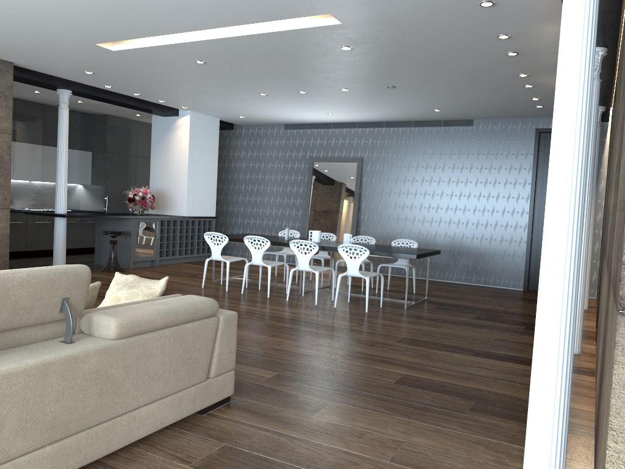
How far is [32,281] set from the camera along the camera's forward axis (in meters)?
2.34

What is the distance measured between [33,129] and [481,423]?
10.2m

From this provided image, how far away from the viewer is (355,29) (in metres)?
5.20

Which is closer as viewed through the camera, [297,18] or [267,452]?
[267,452]

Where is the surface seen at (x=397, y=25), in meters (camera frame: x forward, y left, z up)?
(5.05, -0.79, 1.94)

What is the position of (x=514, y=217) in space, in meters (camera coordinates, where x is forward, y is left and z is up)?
(9.51, -3.55, 0.31)

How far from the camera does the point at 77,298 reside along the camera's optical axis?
2587mm

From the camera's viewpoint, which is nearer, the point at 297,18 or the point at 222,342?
the point at 222,342

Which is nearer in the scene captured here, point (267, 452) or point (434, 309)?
point (267, 452)

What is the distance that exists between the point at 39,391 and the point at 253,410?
1.43 m

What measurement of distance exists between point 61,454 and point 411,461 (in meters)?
1.67

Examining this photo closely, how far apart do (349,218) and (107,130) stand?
18.1 ft

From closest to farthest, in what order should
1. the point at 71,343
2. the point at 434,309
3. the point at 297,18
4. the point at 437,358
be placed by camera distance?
1. the point at 71,343
2. the point at 437,358
3. the point at 297,18
4. the point at 434,309

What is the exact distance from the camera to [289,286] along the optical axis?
719 centimetres

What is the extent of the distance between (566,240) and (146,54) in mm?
5564

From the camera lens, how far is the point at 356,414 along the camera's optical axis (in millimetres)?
3385

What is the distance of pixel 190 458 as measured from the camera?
270 centimetres

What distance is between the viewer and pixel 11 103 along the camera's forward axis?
7.35m

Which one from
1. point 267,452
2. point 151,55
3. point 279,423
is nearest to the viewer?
point 267,452

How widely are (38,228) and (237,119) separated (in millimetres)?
4450

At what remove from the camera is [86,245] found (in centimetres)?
1132

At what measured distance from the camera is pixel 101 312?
269cm

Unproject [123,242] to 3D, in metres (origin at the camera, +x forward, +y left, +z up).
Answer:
(9.57, 3.34, -0.15)
